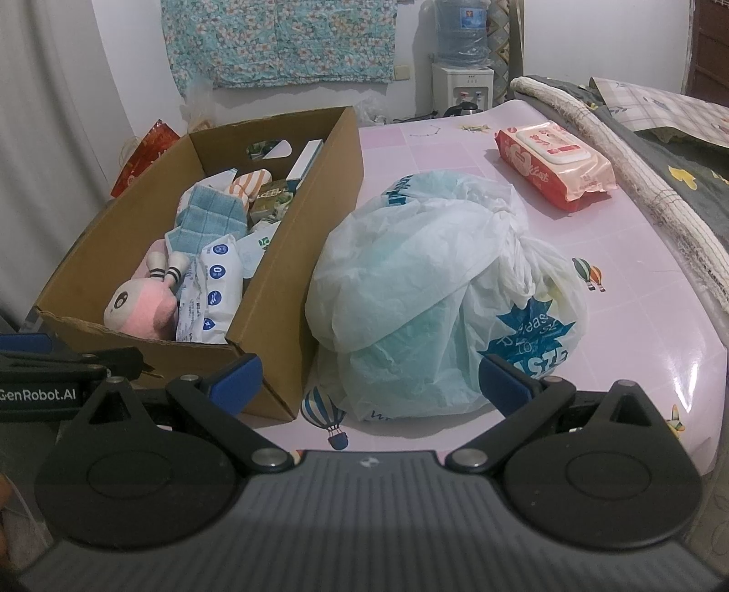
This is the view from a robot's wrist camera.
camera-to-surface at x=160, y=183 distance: 423 millimetres
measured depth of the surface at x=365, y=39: 1424 millimetres
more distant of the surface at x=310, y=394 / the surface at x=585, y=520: The surface at x=310, y=394
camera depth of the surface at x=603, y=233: 352 millimetres
